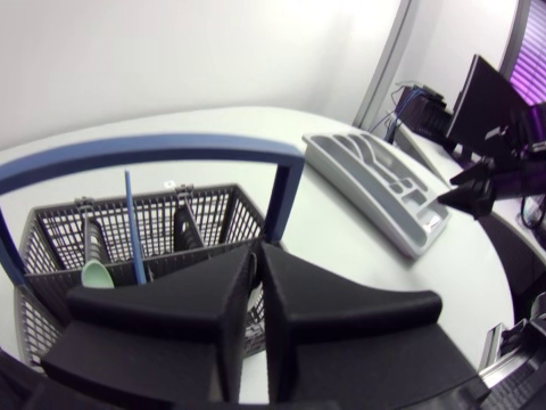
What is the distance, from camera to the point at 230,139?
136mm

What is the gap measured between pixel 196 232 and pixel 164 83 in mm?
499

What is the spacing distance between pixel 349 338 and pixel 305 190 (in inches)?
18.52

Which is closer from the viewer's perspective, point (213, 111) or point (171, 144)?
point (171, 144)

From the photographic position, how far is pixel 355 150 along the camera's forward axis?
2.048ft

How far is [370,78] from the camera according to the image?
1184 millimetres

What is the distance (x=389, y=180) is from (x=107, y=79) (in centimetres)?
73.1

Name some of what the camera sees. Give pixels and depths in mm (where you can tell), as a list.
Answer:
- blue straw [133,228]
- mint green spoon [97,275]: 147 mm
- basket [192,216]: 235 mm

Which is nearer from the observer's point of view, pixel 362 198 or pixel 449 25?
pixel 362 198

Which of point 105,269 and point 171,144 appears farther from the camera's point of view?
point 105,269

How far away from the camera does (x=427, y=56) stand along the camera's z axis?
5.177 feet

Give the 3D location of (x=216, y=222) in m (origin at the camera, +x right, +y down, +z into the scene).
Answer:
(-0.065, 0.021, 0.295)

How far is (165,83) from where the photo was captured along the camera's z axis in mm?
552

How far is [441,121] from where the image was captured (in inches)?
43.95

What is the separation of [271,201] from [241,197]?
0.068m

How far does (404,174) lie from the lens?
65.4 centimetres

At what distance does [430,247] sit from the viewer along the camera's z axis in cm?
48.0

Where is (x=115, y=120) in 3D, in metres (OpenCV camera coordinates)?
(-0.382, -0.202, 0.518)
